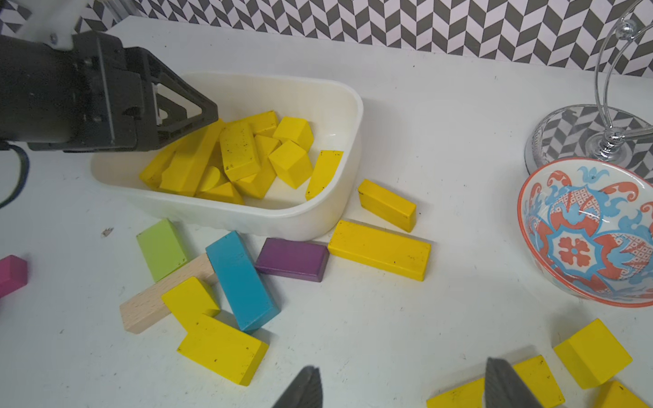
1. How far into the scene is point 132,105, counting from the camera?
A) 23.7 cm
B) 11.2 cm
C) 106.1 cm
D) 50.2 cm
A) 23.7 cm
2. Going by depth from the camera, is point 266,286 the nearer one relative to point 83,124?
A) No
B) Yes
A) No
3. For this image, determine the depth of point 432,393.
A) 38.2 cm
B) 21.7 cm
B) 21.7 cm
4. Find which of point 502,58 and point 491,342 lies farther from the camera.
A) point 491,342
B) point 502,58
B) point 502,58
5. What is the depth value of point 93,49?
A) 22.1 cm
B) 5.2 cm
C) 8.5 cm
D) 13.7 cm
A) 22.1 cm
6. How much is the distance from point 502,58 to point 432,393?
A) 73.5 cm
B) 42.6 cm
C) 24.8 cm
B) 42.6 cm
